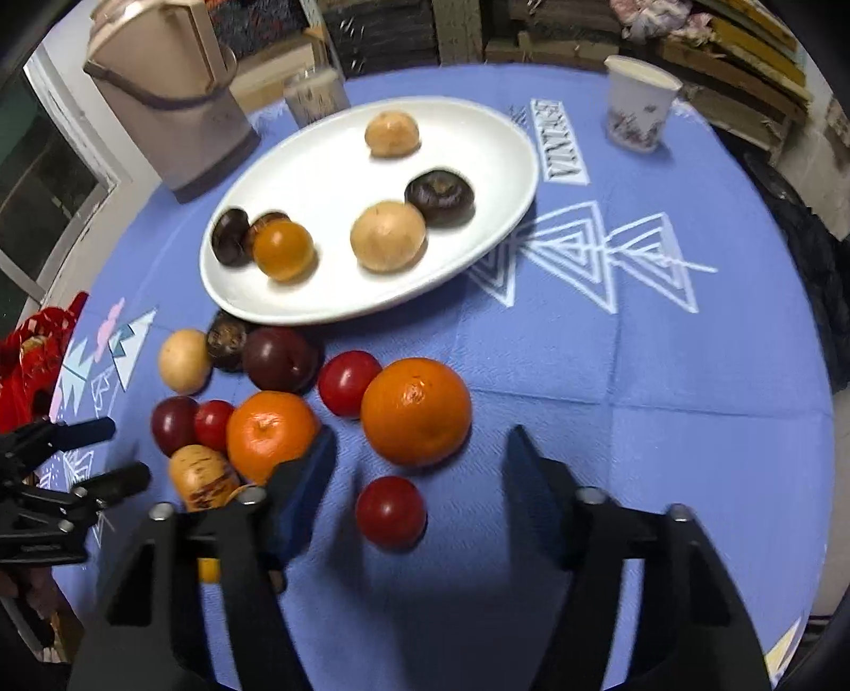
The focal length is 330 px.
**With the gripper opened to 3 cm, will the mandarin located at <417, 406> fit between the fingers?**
no

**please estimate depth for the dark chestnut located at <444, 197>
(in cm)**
18.1 cm

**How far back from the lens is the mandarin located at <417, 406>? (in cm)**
12.0 cm

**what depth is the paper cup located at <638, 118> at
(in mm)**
184 mm

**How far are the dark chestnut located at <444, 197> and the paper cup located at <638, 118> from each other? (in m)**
0.213 m

